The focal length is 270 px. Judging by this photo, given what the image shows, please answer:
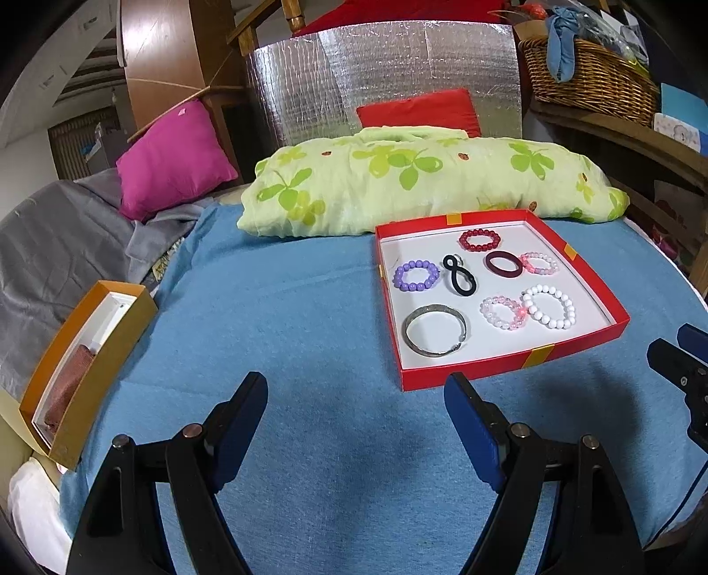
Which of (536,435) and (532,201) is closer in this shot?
(536,435)

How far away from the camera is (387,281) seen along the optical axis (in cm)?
32.7

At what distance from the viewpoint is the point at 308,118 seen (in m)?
0.852

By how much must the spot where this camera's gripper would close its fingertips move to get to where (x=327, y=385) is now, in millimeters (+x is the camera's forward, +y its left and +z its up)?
(113, 24, -42)

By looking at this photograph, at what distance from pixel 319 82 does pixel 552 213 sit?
88.7 centimetres

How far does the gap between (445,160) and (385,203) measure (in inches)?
4.93

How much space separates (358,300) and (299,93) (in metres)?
0.925

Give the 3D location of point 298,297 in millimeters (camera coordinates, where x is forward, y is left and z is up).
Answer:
(352, 73, 7)

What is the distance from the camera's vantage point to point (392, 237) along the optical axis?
1.347 feet

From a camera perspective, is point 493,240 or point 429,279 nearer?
point 429,279

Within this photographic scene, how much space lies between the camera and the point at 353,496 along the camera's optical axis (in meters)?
0.164

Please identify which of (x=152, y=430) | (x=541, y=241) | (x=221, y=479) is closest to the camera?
(x=221, y=479)

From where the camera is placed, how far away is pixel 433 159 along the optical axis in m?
0.380

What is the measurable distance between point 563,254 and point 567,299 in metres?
0.098

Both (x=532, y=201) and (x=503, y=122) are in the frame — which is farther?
(x=503, y=122)

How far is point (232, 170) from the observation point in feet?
2.166

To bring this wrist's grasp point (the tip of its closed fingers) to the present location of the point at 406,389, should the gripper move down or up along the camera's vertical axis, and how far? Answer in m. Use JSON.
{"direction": "down", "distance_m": 0.039}

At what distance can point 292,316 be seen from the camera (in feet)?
1.073

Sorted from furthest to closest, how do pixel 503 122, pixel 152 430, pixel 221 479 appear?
pixel 503 122 → pixel 152 430 → pixel 221 479

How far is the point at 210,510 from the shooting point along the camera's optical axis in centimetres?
4.2

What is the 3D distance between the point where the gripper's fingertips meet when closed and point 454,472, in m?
0.121

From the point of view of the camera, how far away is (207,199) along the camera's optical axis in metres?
0.656

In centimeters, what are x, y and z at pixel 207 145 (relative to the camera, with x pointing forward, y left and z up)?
(61.4, 42.8, 46.4)

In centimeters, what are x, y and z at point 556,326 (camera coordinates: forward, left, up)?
(22.4, -21.0, -2.4)

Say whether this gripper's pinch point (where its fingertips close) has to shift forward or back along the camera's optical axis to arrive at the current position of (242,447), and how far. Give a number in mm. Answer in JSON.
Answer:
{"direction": "back", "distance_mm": 51}

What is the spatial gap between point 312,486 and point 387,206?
38.9 cm

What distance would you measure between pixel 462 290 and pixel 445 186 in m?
0.200
